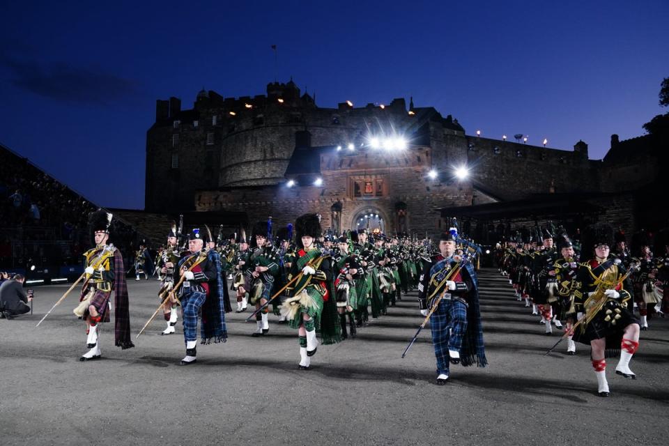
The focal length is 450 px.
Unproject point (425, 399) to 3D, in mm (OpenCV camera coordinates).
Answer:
(1003, 1949, 4957)

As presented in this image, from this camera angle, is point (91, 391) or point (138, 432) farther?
point (91, 391)

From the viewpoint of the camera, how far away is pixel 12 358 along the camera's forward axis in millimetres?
7035

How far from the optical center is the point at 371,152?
136ft

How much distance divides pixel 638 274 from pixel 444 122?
47270 mm

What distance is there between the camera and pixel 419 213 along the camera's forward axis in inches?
1570

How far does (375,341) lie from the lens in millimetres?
8531

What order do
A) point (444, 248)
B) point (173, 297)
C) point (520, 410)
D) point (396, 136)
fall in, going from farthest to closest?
1. point (396, 136)
2. point (173, 297)
3. point (444, 248)
4. point (520, 410)

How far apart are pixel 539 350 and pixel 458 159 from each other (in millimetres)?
48586

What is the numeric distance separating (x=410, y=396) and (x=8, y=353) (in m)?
6.67

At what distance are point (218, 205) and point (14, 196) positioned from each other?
22753 millimetres

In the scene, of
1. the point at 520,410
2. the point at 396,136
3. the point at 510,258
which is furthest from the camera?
the point at 396,136

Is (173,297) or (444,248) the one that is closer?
(444,248)

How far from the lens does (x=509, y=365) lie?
6566mm

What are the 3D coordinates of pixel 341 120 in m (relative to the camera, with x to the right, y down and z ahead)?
(0.90, -12.51, 55.06)

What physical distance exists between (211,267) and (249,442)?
147 inches

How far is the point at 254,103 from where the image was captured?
58.7 m

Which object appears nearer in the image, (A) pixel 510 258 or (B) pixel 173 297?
(B) pixel 173 297

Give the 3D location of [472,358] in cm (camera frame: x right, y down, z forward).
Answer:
(184, 181, 599)

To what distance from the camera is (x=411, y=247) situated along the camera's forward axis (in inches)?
808

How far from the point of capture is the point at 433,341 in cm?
584

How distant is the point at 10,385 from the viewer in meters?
5.49

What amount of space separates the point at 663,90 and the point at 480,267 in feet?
71.6
